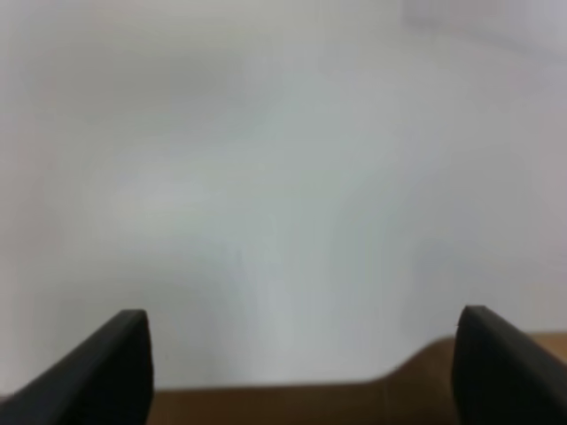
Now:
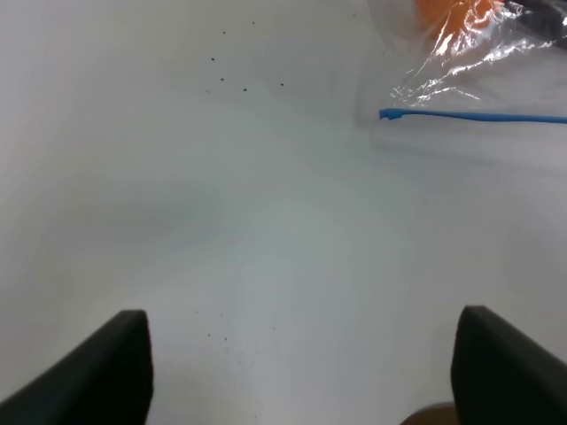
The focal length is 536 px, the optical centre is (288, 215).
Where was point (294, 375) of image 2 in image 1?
[310, 296]
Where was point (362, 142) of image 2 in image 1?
[405, 32]
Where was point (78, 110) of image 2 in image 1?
out of view
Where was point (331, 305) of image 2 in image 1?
[355, 222]
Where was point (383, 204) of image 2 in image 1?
[422, 108]
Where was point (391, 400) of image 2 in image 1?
[411, 328]
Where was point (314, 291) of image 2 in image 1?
[336, 206]
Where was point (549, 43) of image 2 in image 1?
out of view
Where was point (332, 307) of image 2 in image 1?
[356, 225]
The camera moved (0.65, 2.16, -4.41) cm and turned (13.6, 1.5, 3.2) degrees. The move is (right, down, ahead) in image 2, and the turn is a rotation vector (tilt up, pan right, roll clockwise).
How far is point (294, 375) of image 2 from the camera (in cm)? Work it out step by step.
In image 1: (310, 296)
Lens distortion: small
With the camera's turn undone = (310, 296) rotated by (-13.6, -1.5, -3.2) degrees = (305, 432)
Shift in y = 432 - 375 = 57 px
Pixels from centre = 432 - 215 = 217 px
Depth = (focal length * move down - pixels from centre * move ahead) / shift = (536 * 2.16 - 217 * (-4.41)) / 57 = (1157.76 - (-956.97)) / 57 = 2114.73 / 57 = 37.1 cm
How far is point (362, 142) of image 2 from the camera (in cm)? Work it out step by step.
In image 1: (405, 32)
Lens distortion: small
With the camera's turn undone = (405, 32) rotated by (-13.6, -1.5, -3.2) degrees = (378, 161)
Shift in y = 161 - 142 = 19 px
Pixels from centre = 161 - 215 = -54 px
Depth = (focal length * move down - pixels from centre * move ahead) / shift = (536 * 2.16 - (-54) * (-4.41)) / 19 = (1157.76 - 238.14) / 19 = 919.62 / 19 = 48.4 cm
